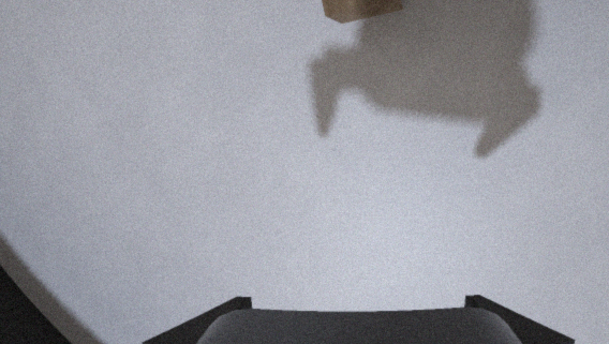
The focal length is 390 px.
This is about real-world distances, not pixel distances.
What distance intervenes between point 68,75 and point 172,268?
0.186 m

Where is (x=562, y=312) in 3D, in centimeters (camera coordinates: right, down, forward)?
(16.8, 9.5, 20.5)

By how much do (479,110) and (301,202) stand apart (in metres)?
0.120

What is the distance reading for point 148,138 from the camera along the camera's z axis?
10.64 inches

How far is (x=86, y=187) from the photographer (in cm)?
30.9

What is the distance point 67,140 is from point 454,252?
325mm

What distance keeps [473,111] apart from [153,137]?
21.5 centimetres

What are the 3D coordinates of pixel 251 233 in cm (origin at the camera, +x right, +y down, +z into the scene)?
(-3.6, 4.1, 26.1)

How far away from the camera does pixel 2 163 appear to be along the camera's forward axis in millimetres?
359

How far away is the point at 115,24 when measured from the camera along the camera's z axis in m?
0.256

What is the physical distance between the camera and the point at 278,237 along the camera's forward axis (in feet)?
0.837

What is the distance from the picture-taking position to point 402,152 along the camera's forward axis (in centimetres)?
21.4

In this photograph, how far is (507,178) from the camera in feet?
0.648

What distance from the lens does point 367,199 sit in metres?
0.228

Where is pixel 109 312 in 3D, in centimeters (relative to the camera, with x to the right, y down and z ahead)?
(-20.3, 14.3, 34.9)

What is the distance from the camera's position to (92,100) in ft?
0.923
